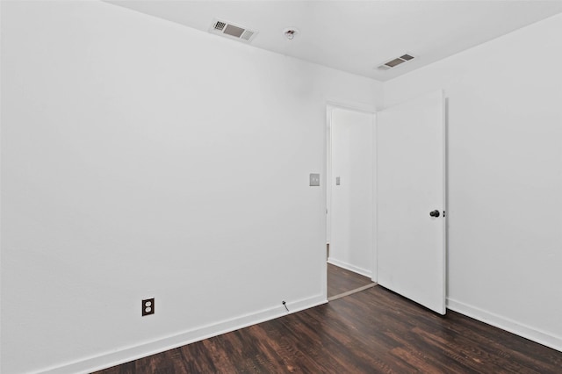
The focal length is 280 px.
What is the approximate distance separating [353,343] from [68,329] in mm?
1988

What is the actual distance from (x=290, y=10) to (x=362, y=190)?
2.43 meters

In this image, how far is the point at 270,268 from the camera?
2.59 meters

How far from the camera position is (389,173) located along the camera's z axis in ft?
10.6

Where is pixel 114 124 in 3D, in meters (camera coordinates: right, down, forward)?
(-1.17, -0.44, 1.96)

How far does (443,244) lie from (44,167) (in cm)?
319

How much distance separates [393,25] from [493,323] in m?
2.64

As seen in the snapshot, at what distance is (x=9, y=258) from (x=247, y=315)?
169 centimetres

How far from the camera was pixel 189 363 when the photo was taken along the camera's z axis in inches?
76.0

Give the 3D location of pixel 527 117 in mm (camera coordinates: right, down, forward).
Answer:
(1998, -566, 2266)

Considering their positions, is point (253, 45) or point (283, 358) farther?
point (253, 45)

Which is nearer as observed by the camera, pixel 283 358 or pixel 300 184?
pixel 283 358

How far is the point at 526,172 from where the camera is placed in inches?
89.0

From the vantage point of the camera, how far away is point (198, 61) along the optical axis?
2.26 metres

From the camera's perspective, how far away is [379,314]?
2625 mm

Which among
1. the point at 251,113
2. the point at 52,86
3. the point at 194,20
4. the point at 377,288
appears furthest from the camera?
the point at 377,288

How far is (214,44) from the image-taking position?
2.32 metres

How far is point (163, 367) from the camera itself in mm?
1885

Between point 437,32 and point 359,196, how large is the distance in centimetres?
206

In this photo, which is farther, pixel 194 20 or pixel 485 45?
pixel 485 45

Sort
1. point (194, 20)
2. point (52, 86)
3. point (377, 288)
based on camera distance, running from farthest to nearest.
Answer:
point (377, 288), point (194, 20), point (52, 86)

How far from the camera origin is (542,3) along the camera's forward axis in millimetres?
1963

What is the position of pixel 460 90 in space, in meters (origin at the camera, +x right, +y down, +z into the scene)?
(1.73, -0.93, 2.69)
